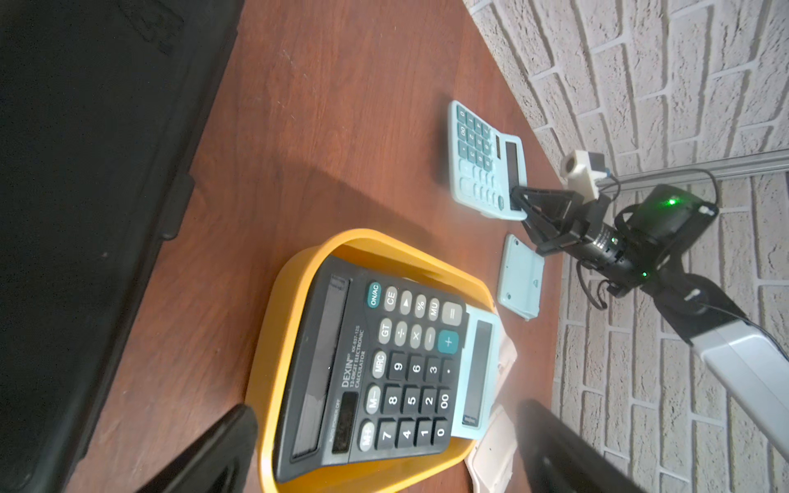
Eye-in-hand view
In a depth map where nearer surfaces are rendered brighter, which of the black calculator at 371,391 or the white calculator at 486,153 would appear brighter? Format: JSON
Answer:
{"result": "the black calculator"}
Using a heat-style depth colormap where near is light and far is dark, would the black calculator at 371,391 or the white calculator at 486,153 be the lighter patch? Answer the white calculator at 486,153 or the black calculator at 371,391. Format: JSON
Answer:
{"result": "the black calculator"}
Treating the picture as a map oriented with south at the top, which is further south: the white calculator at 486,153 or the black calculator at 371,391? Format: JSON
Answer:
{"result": "the white calculator"}
